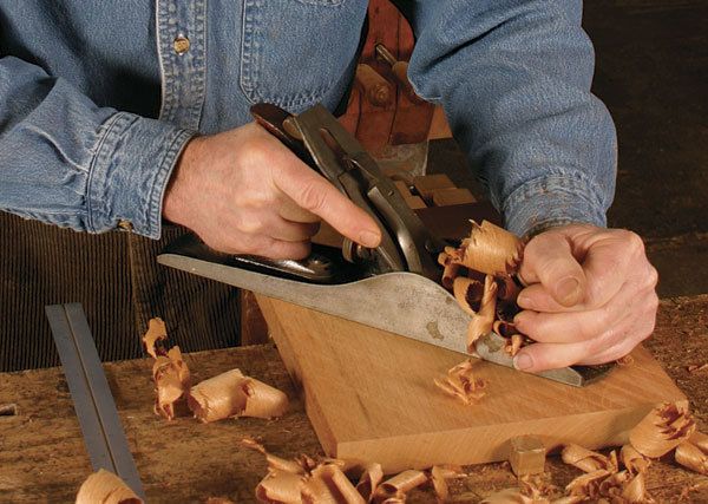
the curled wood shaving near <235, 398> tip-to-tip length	7 centimetres
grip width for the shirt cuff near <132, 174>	6 centimetres
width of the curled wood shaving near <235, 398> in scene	3 centimetres
